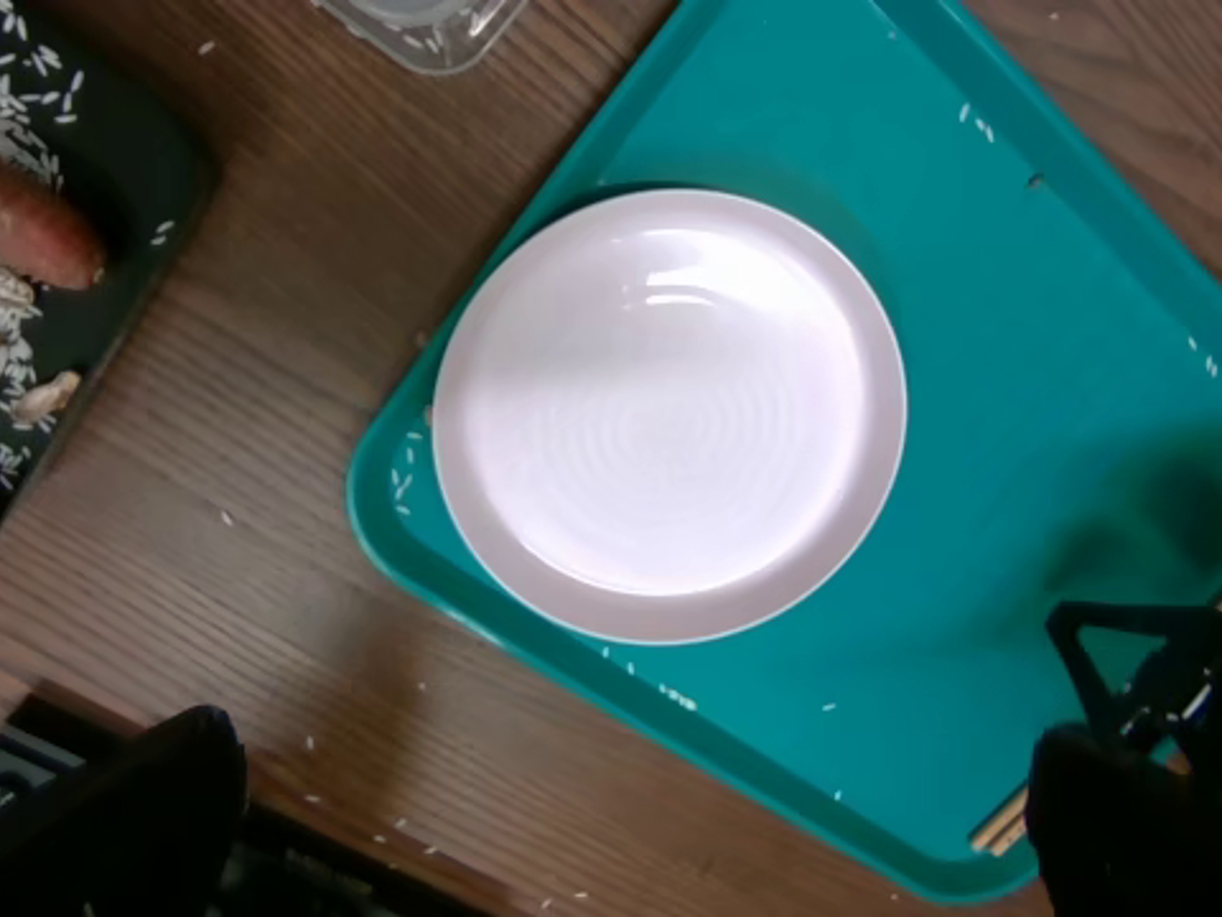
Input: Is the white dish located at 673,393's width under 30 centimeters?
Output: Yep.
